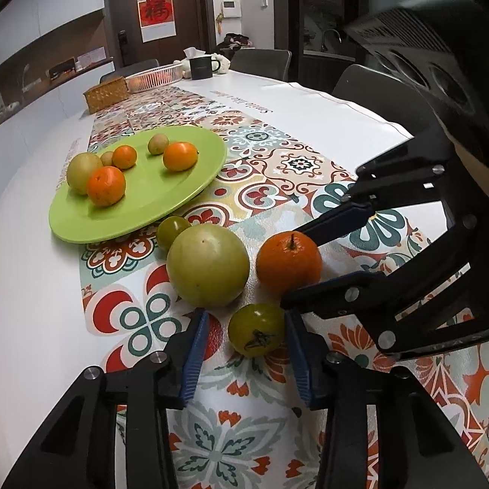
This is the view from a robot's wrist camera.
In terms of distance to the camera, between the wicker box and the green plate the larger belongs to the wicker box.
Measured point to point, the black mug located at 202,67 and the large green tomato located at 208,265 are 88 cm apart.
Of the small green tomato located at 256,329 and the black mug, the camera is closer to the small green tomato.
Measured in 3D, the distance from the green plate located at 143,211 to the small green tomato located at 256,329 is 14 cm.
